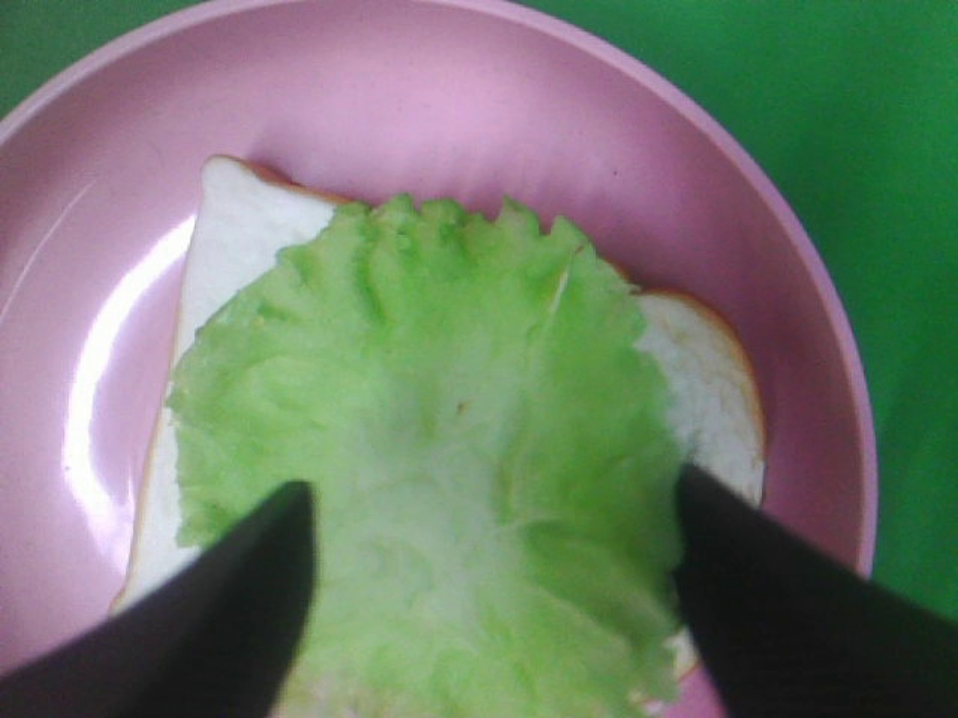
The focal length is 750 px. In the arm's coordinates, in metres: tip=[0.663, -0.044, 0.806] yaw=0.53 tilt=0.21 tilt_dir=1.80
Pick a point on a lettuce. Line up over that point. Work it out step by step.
Lettuce: pixel (434, 389)
Where the gripper would land: (465, 459)
Error right in the image: about -0.006 m
Error up in the image: about 0.014 m
Image right, in the arm's axes = (cos(yaw), sin(yaw)) = (cos(0.53), sin(0.53)) = (0.863, 0.506)
Image up, in the arm's axes = (-sin(yaw), cos(yaw)) = (-0.506, 0.863)
Move = error right * image right + error up * image up = -0.006 * (0.863, 0.506) + 0.014 * (-0.506, 0.863) = (-0.012, 0.009) m
Target = tip + move = (0.663, -0.044) + (-0.012, 0.009) = (0.651, -0.035) m
Distance to move = sqrt((-0.012)^2 + 0.009^2) = 0.015 m
Lined up to begin with (within 0.02 m)? 0.015 < 0.02, so yes
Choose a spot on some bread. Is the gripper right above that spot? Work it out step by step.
Bread: pixel (238, 226)
Where the gripper would land: (465, 459)
Error right in the image: about -0.046 m
Error up in the image: about 0.046 m
Image right, in the arm's axes = (cos(yaw), sin(yaw)) = (cos(0.53), sin(0.53)) = (0.863, 0.506)
Image up, in the arm's axes = (-sin(yaw), cos(yaw)) = (-0.506, 0.863)
Move = error right * image right + error up * image up = -0.046 * (0.863, 0.506) + 0.046 * (-0.506, 0.863) = (-0.063, 0.016) m
Target = tip + move = (0.663, -0.044) + (-0.063, 0.016) = (0.600, -0.028) m
Distance to move = sqrt((-0.063)^2 + 0.016^2) = 0.065 m
Lined up (within 0.02 m)? 0.065 >= 0.02, so no
